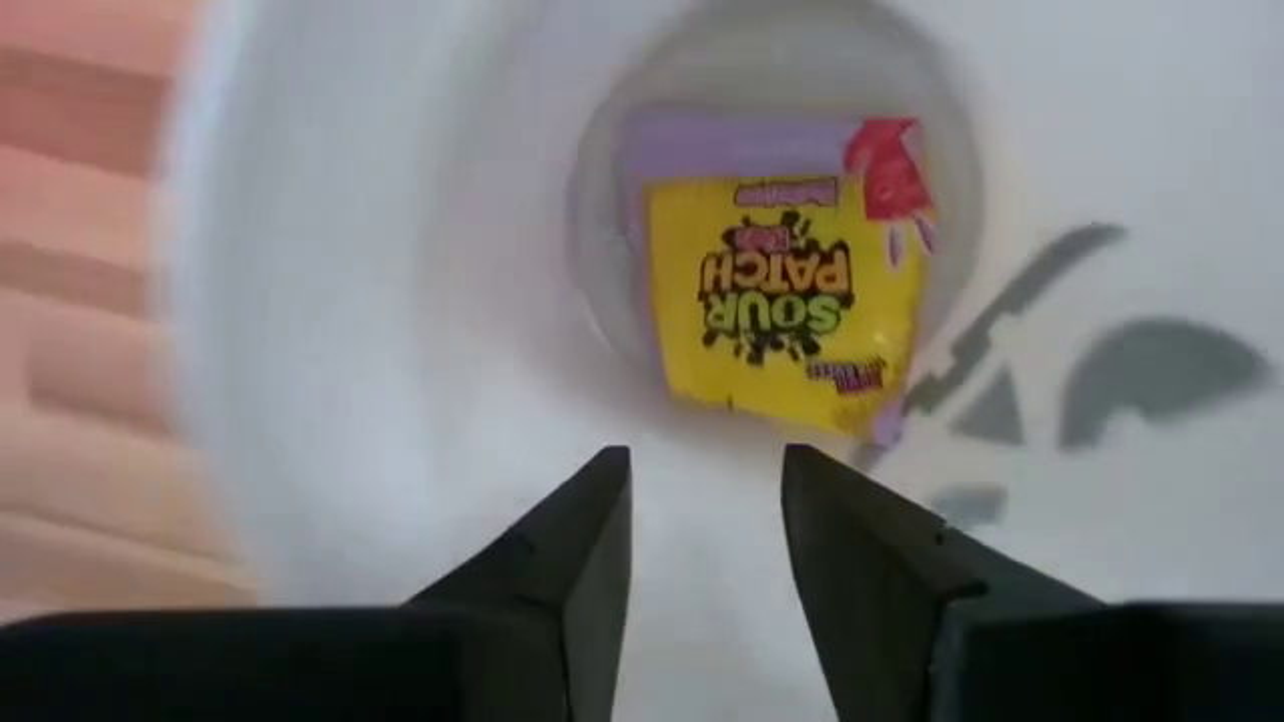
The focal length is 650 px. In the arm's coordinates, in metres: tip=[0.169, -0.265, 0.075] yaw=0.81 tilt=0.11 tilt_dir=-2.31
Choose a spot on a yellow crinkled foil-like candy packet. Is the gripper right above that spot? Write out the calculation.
Yellow crinkled foil-like candy packet: pixel (783, 301)
Going straight down, the gripper lands at: (722, 350)
Offset right in the image ≈ 0.014 m
Offset up in the image ≈ 0.014 m
Image right, in the arm's axes = (cos(yaw), sin(yaw)) = (cos(0.81), sin(0.81)) = (0.689, 0.724)
Image up, in the arm's axes = (-sin(yaw), cos(yaw)) = (-0.724, 0.689)
Move = offset right · image right + offset up · image up = 0.014 · (0.689, 0.724) + 0.014 · (-0.724, 0.689) = (0.000, 0.020) m
New position = tip + move = (0.169, -0.265) + (0.000, 0.020) = (0.169, -0.245) m
Length of the move = √(0.000² + 0.020²) = 0.02000 m
Lined up (within 0.02 m)? 0.02000 ≥ 0.02, so no
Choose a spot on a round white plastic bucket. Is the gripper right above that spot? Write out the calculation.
Round white plastic bucket: pixel (364, 301)
Going straight down, the gripper lands at: (722, 350)
Offset right in the image ≈ -0.105 m
Offset up in the image ≈ 0.005 m
Image right, in the arm's axes = (cos(yaw), sin(yaw)) = (cos(0.81), sin(0.81)) = (0.689, 0.724)
Image up, in the arm's axes = (-sin(yaw), cos(yaw)) = (-0.724, 0.689)
Move = offset right · image right + offset up · image up = -0.105 · (0.689, 0.724) + 0.005 · (-0.724, 0.689) = (-0.076, -0.073) m
New position = tip + move = (0.169, -0.265) + (-0.076, -0.073) = (0.093, -0.338) m
Length of the move = √((-0.076)² + (-0.073)²) = 0.105 m
Lined up (within 0.02 m)? 0.105 ≥ 0.02, so no
